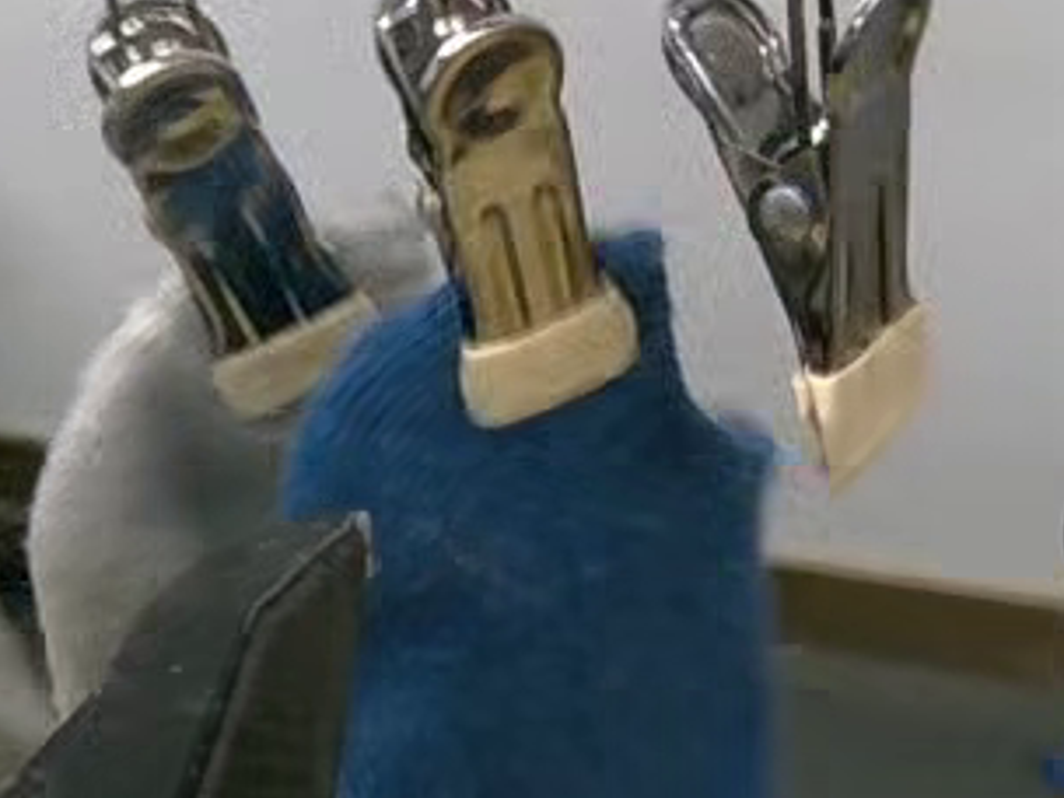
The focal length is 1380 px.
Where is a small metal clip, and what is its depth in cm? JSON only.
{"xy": [477, 75], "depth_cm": 15.3}
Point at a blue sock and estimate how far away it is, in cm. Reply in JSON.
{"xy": [631, 575], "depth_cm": 18.0}
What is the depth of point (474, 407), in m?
0.160
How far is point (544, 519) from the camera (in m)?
0.172
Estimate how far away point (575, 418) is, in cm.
17.2
